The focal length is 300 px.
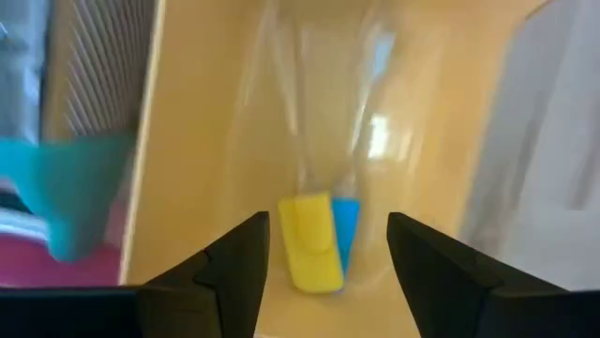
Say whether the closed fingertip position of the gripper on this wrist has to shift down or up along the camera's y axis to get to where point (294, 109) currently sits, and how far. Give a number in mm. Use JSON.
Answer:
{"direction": "up", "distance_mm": 57}

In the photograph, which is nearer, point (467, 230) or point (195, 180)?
point (195, 180)

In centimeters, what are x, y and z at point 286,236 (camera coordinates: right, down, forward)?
(-1.0, 3.8, 18.0)

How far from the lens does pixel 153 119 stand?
0.12 metres

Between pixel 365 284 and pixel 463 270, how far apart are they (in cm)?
13.5

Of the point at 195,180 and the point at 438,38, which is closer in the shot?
the point at 195,180

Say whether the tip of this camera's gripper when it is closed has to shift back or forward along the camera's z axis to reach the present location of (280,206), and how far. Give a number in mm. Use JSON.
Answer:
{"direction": "forward", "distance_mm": 71}

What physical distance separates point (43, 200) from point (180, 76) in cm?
7.9

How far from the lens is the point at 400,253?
0.10 metres

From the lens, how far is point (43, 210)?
132 millimetres

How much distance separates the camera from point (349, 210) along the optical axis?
18.2cm

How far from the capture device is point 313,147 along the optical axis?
0.19m

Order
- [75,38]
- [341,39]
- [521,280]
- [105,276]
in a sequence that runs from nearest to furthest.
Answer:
[521,280] < [75,38] < [105,276] < [341,39]

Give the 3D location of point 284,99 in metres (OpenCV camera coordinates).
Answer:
(-0.011, -0.043, 0.182)

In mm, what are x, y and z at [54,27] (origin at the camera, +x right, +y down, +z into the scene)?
(-93, -54, 113)

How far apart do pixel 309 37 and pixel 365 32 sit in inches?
1.27

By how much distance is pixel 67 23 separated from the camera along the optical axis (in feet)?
0.38

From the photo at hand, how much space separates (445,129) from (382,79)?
50mm

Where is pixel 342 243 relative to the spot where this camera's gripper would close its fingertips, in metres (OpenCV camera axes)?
(0.014, 0.024, 0.074)

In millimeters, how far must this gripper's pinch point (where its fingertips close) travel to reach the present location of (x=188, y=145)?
83

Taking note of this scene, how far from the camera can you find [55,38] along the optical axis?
0.374ft

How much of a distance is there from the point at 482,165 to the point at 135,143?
0.21m

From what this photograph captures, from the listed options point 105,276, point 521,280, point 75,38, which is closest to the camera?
point 521,280

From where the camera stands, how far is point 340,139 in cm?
18.5

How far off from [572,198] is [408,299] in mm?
171

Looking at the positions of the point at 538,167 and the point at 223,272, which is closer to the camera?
the point at 223,272

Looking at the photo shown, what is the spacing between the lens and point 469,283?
0.206ft
